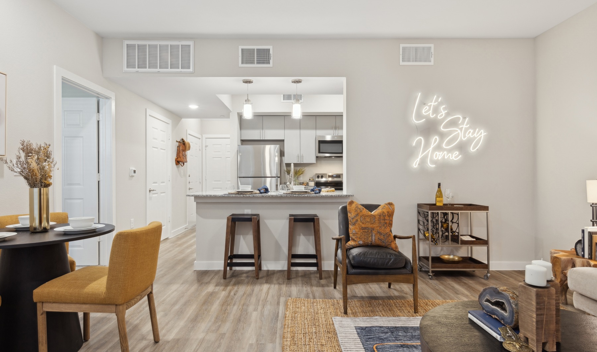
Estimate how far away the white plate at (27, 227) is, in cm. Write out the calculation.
Opposite edges: (5, 226), (56, 223)
Physical span ≈ 34.4 cm
Apparent span = √((56 - 5)² + (226 - 223)²) = 51 px
Focal length ≈ 300 px
Distance from the camera = focal length × physical span / apparent span = 300 × 34.4 / 51 = 202.4 cm
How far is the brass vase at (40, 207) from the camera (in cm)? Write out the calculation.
Opposite edges: (38, 187), (39, 232)
Physical span ≈ 28.1 cm
Apparent span = √((39 - 38)² + (232 - 187)²) = 45 px
Distance from the camera = focal length × physical span / apparent span = 300 × 28.1 / 45 = 187.3 cm
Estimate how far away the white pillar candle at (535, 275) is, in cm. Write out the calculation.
Opposite edges: (525, 275), (546, 275)
Physical span ≈ 8.2 cm
Apparent span = 546 - 525 = 21 px
Distance from the camera = focal length × physical span / apparent span = 300 × 8.2 / 21 = 117.1 cm
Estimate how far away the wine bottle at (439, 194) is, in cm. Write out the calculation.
Opposite edges: (439, 182), (439, 205)
Physical span ≈ 26.9 cm
Apparent span = 205 - 182 = 23 px
Distance from the camera = focal length × physical span / apparent span = 300 × 26.9 / 23 = 350.9 cm
